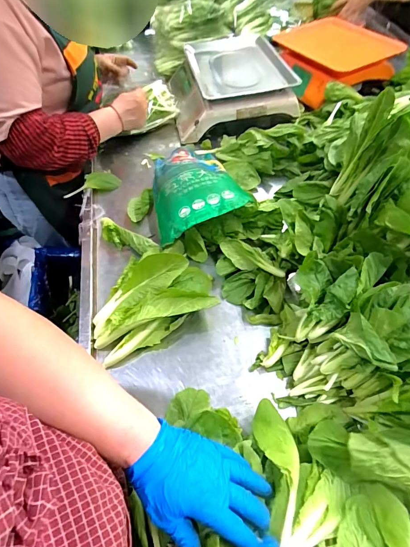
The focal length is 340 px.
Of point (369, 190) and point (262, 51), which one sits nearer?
point (369, 190)

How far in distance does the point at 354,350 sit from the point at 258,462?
0.186m

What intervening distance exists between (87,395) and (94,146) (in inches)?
23.68

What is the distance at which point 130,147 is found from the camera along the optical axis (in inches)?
35.85

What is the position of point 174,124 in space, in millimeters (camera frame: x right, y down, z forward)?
(-86, -415, 938)

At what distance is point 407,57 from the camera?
89.9 centimetres

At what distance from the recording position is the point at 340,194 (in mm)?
571

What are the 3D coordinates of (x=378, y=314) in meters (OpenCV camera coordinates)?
(0.218, 0.052, 0.423)

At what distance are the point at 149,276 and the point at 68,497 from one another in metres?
0.369

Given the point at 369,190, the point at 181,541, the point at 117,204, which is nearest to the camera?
the point at 181,541

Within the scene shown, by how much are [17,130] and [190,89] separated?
1.560 ft

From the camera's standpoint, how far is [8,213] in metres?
0.908

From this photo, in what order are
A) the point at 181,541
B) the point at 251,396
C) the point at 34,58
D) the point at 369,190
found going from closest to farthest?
1. the point at 181,541
2. the point at 369,190
3. the point at 251,396
4. the point at 34,58

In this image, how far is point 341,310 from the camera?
45.1 cm

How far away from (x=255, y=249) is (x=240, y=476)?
37.7 cm

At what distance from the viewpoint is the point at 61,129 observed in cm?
68.8

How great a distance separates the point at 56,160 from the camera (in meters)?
0.703

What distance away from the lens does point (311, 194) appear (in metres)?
0.615

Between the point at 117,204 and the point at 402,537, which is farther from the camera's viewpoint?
the point at 117,204

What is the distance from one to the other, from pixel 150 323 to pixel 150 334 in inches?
0.71

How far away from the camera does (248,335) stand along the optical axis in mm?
573

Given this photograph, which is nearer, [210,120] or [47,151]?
[47,151]

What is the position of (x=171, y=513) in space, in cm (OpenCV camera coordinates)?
(-3.3, 23.7, 32.8)
